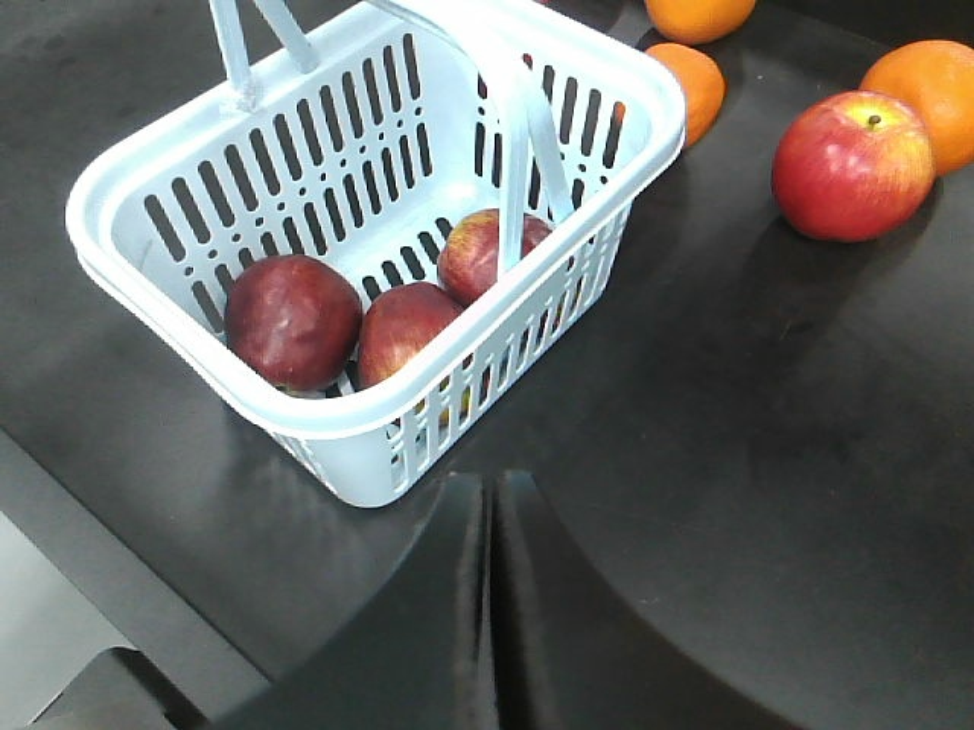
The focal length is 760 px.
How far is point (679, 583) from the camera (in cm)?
38.8
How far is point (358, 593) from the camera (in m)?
0.383
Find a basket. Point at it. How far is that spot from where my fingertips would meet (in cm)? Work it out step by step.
Where the fingertips would meet: at (488, 535), depth ≈ 12.0 cm
Basket: at (652, 88), depth ≈ 39.3 cm
Ahead = object depth − fingertip depth = 39.3 − 12.0 = 27.3 cm
Right of the fingertips ≈ 8.4 cm
Down from the fingertips ≈ -16.2 cm
Straight-line distance = √(ahead² + right² + down²) = √(27.3² + 8.4² + (-16.2)²) = 32.8 cm
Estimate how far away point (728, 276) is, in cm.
49.6
